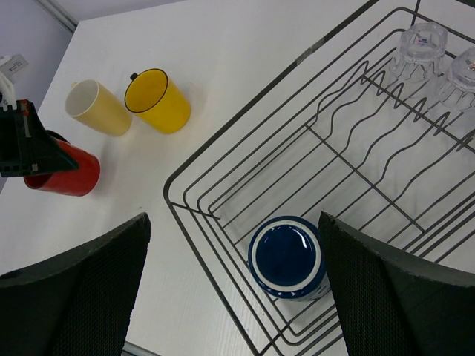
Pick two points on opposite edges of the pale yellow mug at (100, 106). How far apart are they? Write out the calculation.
Physical span ≈ 7.4 cm
Edge pixels: (89, 126), (109, 91)
Apparent span = √((109 - 89)² + (126 - 91)²) = 40 px
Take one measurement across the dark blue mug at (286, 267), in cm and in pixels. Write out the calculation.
Physical span ≈ 8.2 cm
Edge pixels: (276, 217), (294, 300)
Apparent span = √((294 - 276)² + (300 - 217)²) = 85 px
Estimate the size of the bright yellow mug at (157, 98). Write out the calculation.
Physical span ≈ 11.7 cm
Edge pixels: (132, 81), (188, 119)
Apparent span = √((188 - 132)² + (119 - 81)²) = 68 px
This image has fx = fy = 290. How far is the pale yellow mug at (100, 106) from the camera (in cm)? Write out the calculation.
Depth = focal length × physical span / apparent span = 290 × 7.4 / 40 = 53.6 cm
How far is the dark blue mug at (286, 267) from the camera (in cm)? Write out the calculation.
Depth = focal length × physical span / apparent span = 290 × 8.2 / 85 = 28.0 cm
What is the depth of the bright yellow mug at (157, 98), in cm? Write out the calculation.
Depth = focal length × physical span / apparent span = 290 × 11.7 / 68 = 49.9 cm
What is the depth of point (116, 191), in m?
0.546
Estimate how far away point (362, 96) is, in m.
0.429
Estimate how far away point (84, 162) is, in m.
0.486
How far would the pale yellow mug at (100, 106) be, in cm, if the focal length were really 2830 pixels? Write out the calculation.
Depth = focal length × physical span / apparent span = 2830 × 7.4 / 40 = 523.5 cm
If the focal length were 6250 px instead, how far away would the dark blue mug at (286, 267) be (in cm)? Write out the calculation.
Depth = focal length × physical span / apparent span = 6250 × 8.2 / 85 = 602.9 cm
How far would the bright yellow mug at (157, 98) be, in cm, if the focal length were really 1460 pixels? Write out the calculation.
Depth = focal length × physical span / apparent span = 1460 × 11.7 / 68 = 251.2 cm
